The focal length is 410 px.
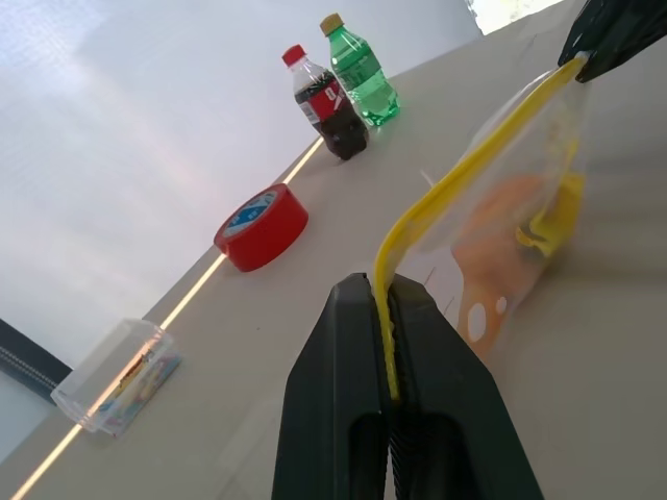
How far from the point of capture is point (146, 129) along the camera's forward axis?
0.781 metres

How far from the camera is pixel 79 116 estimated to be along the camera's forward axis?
715 mm

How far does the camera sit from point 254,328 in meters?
0.384

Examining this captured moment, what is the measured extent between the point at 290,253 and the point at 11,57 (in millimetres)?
594

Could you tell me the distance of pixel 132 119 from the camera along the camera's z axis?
76.5 centimetres

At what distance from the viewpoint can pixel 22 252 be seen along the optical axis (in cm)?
69.1

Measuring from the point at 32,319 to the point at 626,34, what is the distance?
2.855 feet

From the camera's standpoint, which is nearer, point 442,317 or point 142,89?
point 442,317

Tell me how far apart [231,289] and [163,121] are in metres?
0.475

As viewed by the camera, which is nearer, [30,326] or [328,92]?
[328,92]

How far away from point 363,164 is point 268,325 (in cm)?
27.4

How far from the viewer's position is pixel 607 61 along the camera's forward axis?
176 millimetres

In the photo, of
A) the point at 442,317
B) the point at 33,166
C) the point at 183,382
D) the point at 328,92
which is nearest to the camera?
the point at 442,317

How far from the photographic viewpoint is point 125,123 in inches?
29.86

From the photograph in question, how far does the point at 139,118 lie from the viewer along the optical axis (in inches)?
30.33

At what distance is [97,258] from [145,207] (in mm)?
128

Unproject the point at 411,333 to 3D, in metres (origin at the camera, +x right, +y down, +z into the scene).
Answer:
(0.013, 0.014, 0.069)

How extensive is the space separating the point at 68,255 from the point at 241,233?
0.446 m

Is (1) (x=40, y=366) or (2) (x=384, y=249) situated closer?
(2) (x=384, y=249)

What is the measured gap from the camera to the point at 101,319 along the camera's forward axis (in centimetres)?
76.8

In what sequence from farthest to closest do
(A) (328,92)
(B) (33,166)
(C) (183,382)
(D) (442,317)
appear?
(B) (33,166) > (A) (328,92) > (C) (183,382) > (D) (442,317)

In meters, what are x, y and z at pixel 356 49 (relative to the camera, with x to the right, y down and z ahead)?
(0.031, -0.281, 0.563)

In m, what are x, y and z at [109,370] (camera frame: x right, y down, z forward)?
(-0.244, 0.127, 0.442)
